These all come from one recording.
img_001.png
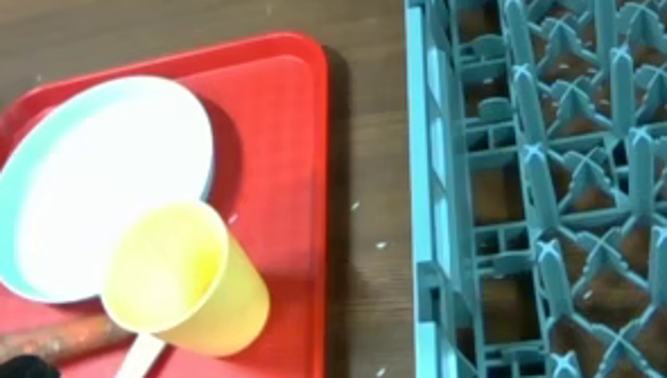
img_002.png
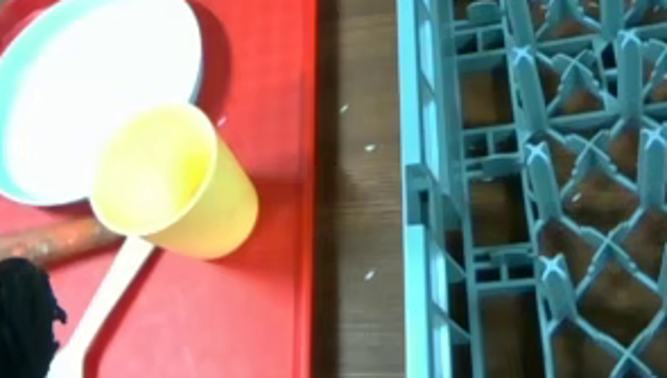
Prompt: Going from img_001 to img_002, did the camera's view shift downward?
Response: Yes

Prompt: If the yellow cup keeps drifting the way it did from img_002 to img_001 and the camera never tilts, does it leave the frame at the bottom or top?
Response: Bottom

